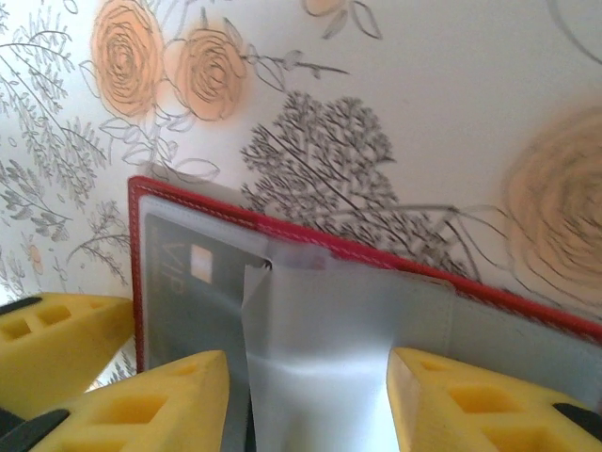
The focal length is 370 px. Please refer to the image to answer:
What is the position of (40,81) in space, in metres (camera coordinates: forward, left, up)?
(0.161, 0.116, 0.064)

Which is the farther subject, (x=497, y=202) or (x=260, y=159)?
(x=260, y=159)

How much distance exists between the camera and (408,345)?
0.09m

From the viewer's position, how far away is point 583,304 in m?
0.07

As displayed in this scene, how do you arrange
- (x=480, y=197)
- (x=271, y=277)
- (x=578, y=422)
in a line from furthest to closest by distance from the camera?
(x=271, y=277) > (x=480, y=197) > (x=578, y=422)

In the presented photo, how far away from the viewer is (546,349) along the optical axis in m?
0.08

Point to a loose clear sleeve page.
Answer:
(319, 321)

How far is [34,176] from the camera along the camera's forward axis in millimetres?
184

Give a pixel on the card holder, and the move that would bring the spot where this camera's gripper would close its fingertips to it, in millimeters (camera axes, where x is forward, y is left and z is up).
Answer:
[377, 254], offset (0, -18, 28)

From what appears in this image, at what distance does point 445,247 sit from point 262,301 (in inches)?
2.10

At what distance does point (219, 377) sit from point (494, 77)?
0.287 feet

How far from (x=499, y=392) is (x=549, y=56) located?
0.06m

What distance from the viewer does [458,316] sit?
85 millimetres

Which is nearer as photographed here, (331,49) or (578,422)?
(578,422)

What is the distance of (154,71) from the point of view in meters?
0.12

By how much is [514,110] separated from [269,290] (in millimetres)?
74

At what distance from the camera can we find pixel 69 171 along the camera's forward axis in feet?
0.54

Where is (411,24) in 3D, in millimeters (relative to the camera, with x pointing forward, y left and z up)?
(78, -23, 43)

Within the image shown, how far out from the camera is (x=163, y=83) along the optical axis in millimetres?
121
